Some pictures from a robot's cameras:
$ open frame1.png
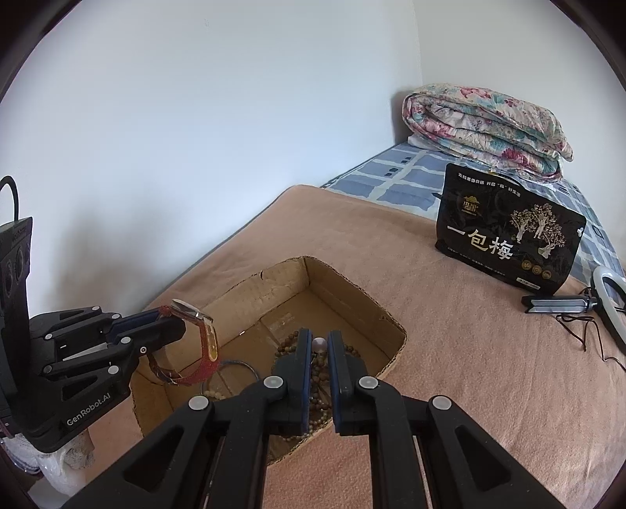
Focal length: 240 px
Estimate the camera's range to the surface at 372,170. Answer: 69.0 cm.
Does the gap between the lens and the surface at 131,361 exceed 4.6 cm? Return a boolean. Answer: True
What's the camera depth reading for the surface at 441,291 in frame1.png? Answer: 30.3 cm.
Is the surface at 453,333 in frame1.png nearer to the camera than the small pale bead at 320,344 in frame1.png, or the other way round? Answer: The small pale bead at 320,344 in frame1.png.
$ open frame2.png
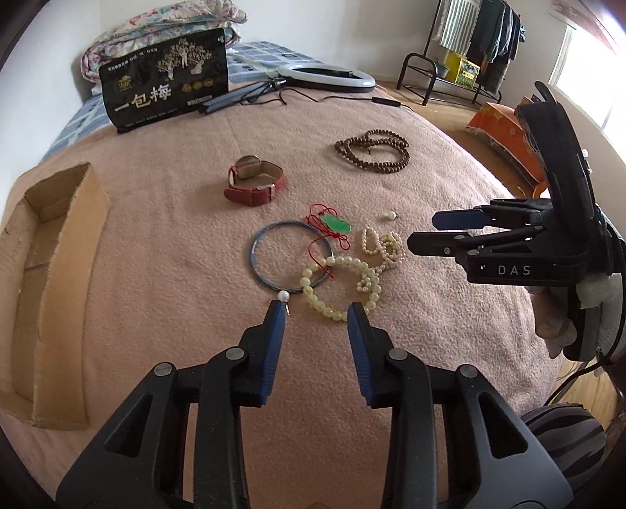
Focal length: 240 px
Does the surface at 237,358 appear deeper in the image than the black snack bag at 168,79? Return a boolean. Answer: False
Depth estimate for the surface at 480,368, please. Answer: 15.6 cm.
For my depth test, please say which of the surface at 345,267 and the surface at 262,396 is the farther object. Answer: The surface at 345,267.
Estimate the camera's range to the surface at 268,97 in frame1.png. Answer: 39.3 cm.
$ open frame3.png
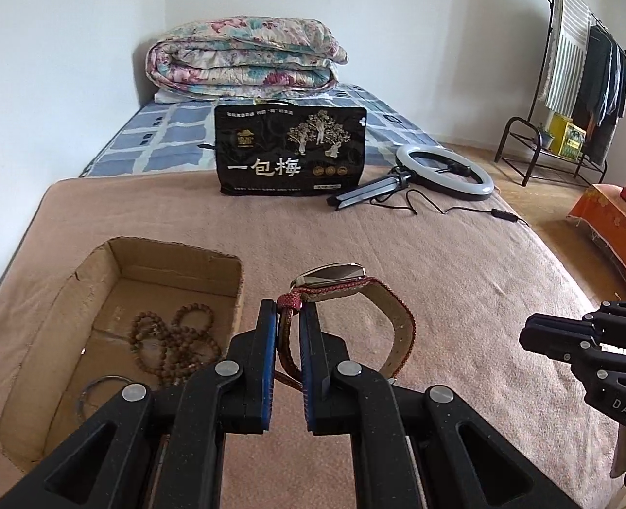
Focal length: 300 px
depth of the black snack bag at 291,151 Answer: 44.1 cm.
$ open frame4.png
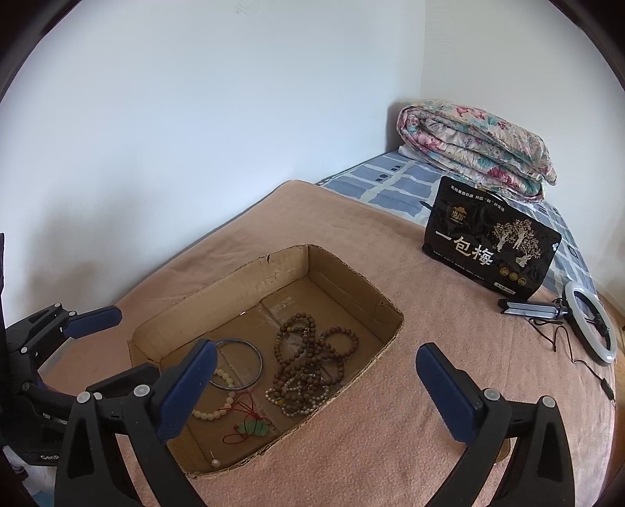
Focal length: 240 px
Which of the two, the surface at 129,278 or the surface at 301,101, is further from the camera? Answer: The surface at 301,101.
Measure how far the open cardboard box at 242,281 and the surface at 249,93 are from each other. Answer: 35.7 cm.
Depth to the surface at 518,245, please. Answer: 27.9 cm.
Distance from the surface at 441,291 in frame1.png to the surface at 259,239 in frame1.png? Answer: 32.4 cm.
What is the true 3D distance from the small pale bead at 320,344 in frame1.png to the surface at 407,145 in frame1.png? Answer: 104.7 cm.
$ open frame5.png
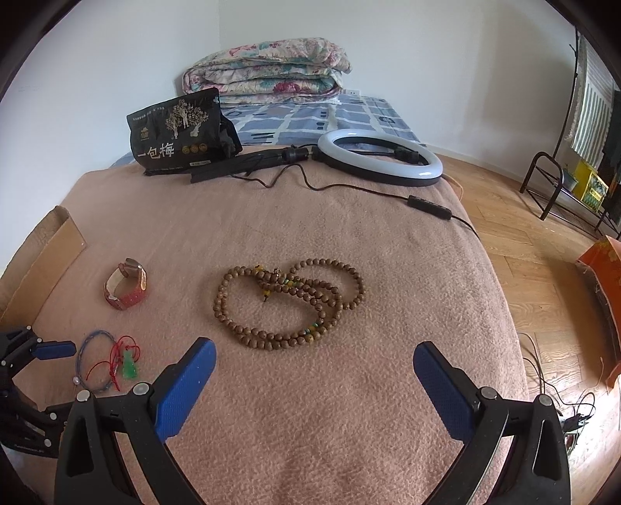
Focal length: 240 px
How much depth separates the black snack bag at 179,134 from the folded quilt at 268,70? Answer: 40.0 cm.
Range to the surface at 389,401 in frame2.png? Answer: 6.4 cm.
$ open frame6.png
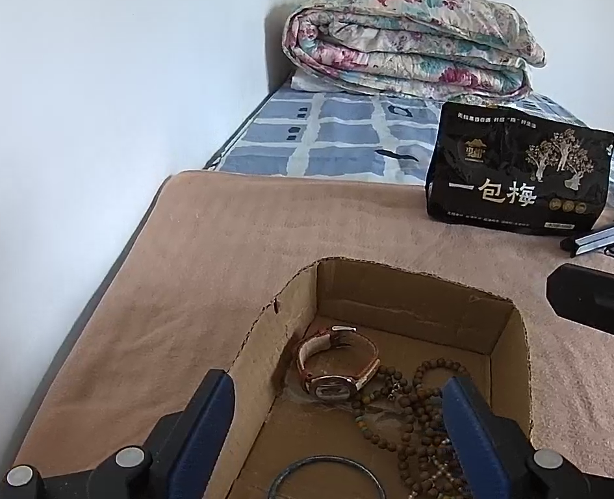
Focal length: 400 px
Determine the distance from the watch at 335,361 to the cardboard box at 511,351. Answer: 13.1 cm.
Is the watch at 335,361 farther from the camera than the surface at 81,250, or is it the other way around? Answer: The surface at 81,250.
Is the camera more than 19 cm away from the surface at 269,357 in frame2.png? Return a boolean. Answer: False
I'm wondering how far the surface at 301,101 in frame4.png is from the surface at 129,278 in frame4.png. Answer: 52.3 cm.
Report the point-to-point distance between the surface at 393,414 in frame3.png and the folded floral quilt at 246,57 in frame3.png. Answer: 112.2 cm.
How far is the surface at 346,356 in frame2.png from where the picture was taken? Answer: 15.9 cm.
